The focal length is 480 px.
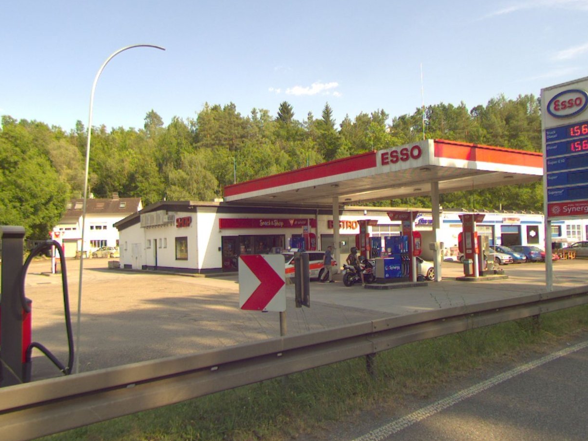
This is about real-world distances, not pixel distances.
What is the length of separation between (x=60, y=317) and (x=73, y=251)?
6635 centimetres

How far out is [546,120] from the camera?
1774 centimetres

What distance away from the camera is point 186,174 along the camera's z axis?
77.6 metres

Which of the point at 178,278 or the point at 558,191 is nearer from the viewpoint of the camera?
the point at 558,191

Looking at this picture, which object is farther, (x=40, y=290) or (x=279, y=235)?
(x=279, y=235)

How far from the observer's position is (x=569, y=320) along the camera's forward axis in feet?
26.7

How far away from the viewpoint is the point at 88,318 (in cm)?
1243

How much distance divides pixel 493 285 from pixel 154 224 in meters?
21.9

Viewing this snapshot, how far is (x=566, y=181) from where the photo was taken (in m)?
17.2

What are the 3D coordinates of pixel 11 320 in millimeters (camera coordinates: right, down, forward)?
(-7449, 2541, 12027)

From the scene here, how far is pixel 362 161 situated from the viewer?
20.4 m

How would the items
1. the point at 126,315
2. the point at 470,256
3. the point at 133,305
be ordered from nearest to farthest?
the point at 126,315 → the point at 133,305 → the point at 470,256

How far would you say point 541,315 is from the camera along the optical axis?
9009 mm

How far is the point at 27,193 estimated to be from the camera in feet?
183

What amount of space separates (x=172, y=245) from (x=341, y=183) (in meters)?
12.9

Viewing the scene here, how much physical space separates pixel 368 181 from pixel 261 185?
19.6 feet

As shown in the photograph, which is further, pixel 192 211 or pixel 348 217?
pixel 348 217

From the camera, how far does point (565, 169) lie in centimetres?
1724

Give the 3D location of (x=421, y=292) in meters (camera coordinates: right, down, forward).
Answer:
(4.70, 2.60, 18.39)

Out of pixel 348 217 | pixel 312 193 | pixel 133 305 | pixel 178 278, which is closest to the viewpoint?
pixel 133 305

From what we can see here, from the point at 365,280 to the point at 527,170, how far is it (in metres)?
8.15

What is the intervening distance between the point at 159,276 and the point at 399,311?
18.1 m

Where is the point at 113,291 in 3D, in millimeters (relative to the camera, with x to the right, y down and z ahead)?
(-7678, 2895, 19749)
